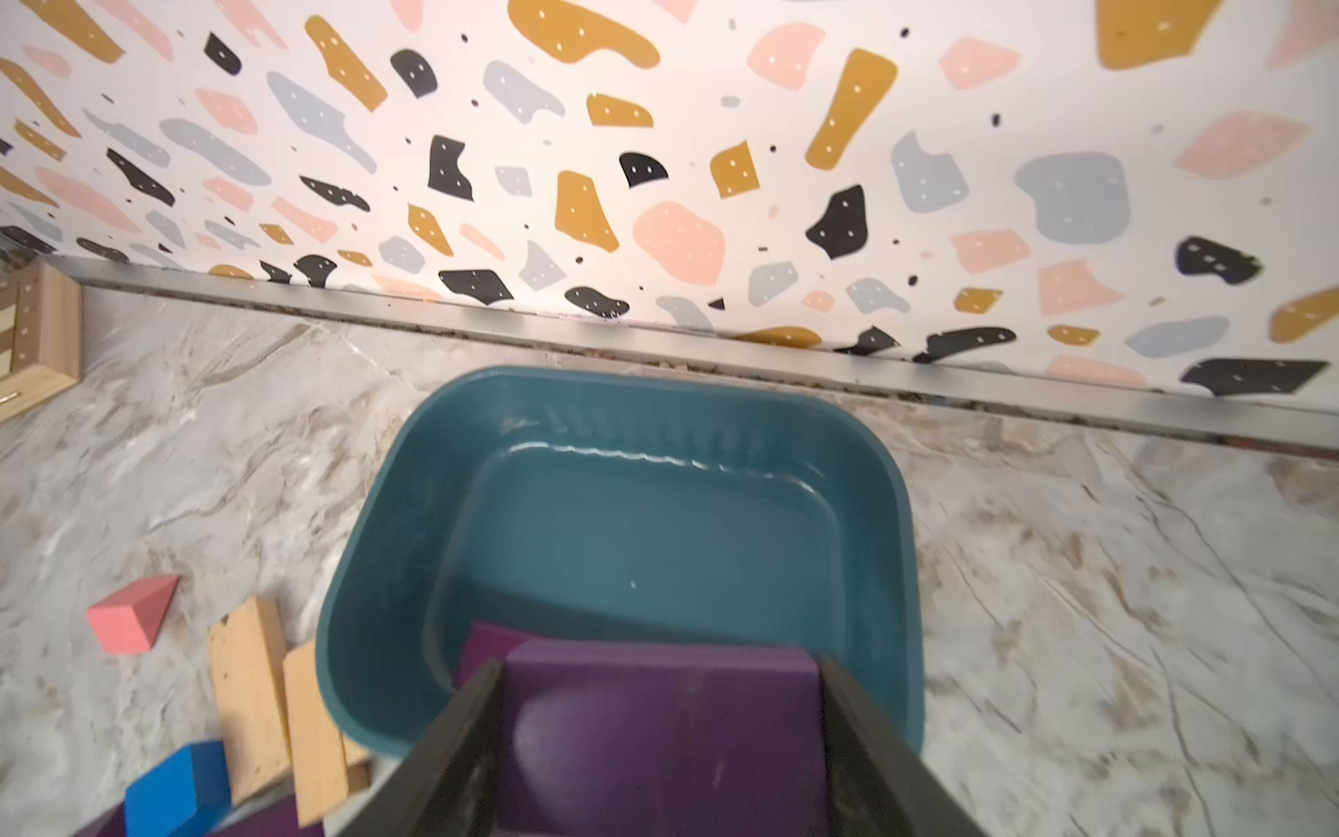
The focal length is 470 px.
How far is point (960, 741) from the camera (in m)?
0.213
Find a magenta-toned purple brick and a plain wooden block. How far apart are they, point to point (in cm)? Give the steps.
Magenta-toned purple brick: at (490, 640), depth ≈ 23.7 cm
Plain wooden block: at (244, 637), depth ≈ 25.5 cm
Gap in the image plane ≈ 14.0 cm
Depth gap = 25.5 - 23.7 = 1.8 cm
Straight-line distance = √(gap in the image plane² + depth gap²) = √(14.0² + 1.8²) = 14.1 cm
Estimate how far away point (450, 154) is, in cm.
27.3
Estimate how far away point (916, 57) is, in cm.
18.7
